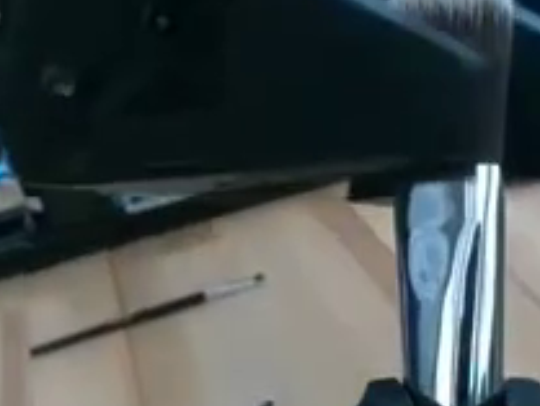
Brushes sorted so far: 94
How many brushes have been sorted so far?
94 brushes.
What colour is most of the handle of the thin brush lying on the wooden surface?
Black or very dark.
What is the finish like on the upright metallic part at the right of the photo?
Smooth and shiny, with bright reflections.
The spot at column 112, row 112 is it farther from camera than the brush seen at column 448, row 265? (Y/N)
Y
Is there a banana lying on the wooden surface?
No, there is no banana on it.
